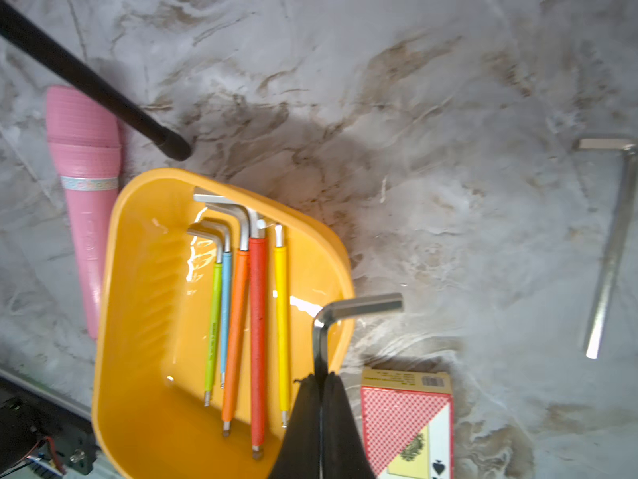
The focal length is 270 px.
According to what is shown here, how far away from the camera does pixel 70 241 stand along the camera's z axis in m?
0.273

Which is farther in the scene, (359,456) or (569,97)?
(569,97)

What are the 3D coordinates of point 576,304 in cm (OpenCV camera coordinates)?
(16.8, 3.9, 17.2)

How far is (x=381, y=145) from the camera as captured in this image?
182 millimetres

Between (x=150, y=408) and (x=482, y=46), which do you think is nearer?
(x=482, y=46)

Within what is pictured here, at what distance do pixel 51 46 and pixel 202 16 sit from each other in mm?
104

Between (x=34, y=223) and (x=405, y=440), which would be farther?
(x=34, y=223)

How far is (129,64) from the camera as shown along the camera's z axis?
0.713ft

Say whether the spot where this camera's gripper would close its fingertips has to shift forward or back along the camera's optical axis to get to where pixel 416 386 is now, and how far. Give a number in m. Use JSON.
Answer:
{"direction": "forward", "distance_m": 0.098}

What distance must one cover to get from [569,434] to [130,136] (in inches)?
15.82

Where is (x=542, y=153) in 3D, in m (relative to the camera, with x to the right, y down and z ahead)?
(0.136, -0.049, 0.161)

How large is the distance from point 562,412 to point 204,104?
337mm

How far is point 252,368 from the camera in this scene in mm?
226

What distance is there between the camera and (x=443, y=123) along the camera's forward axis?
0.561 ft

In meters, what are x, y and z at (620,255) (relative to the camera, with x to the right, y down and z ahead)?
(0.184, 0.009, 0.161)

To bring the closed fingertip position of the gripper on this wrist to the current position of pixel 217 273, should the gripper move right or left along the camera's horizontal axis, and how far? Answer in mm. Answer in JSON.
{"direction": "left", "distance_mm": 87}

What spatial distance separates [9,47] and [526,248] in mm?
451

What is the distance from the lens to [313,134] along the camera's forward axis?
192mm

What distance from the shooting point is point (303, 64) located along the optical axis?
185 mm

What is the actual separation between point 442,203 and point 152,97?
0.236m

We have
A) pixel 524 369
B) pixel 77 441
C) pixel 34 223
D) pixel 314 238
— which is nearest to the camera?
pixel 314 238

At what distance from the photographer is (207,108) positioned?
209mm

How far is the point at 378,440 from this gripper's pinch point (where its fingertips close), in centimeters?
15.0

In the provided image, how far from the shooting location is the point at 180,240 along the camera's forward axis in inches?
8.74

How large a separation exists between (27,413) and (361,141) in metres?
0.496

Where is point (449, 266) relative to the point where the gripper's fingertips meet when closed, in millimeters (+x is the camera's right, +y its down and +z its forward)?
(90, -32, 92)

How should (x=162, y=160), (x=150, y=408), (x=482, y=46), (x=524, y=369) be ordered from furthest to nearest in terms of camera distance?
1. (x=150, y=408)
2. (x=162, y=160)
3. (x=524, y=369)
4. (x=482, y=46)
